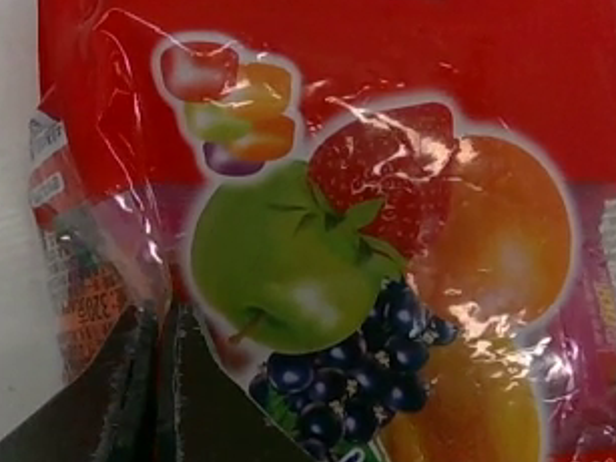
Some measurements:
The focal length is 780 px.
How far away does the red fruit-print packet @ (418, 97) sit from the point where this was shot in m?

0.149 meters

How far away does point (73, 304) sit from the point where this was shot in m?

0.148 meters

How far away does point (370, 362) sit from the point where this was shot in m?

0.142 meters

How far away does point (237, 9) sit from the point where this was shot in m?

0.141 meters

